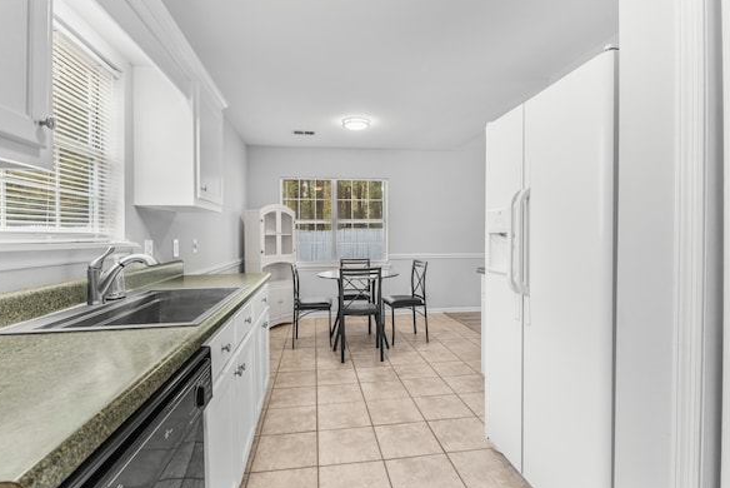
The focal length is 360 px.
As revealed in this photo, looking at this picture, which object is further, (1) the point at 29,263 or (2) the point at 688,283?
(1) the point at 29,263

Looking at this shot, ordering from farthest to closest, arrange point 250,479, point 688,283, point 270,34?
1. point 270,34
2. point 250,479
3. point 688,283

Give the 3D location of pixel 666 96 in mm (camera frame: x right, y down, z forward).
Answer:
(698, -340, 838)

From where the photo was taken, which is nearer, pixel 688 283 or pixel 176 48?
pixel 688 283

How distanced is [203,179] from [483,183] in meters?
4.57

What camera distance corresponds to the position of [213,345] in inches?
47.9

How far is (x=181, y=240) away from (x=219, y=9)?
5.14 feet

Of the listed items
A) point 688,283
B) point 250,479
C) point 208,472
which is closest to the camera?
point 688,283

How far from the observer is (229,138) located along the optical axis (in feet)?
13.2

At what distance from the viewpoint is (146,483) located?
0.72 meters

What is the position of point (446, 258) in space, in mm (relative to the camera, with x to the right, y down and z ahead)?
(1266, 220, 5620)

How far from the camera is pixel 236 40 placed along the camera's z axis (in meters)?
2.30

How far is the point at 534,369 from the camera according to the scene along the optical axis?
1.59m

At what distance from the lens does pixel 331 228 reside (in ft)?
17.6

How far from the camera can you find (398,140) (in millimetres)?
4921

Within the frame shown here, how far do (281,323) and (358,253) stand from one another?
4.90 feet

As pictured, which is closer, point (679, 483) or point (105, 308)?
point (679, 483)

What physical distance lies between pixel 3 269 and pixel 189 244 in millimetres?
1686

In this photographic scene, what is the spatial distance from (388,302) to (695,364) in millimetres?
3084

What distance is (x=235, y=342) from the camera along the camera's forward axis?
1558mm

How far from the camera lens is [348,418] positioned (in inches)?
93.2

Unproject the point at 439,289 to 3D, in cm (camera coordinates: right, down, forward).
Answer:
(115, 70, 561)

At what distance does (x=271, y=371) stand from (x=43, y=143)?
106 inches
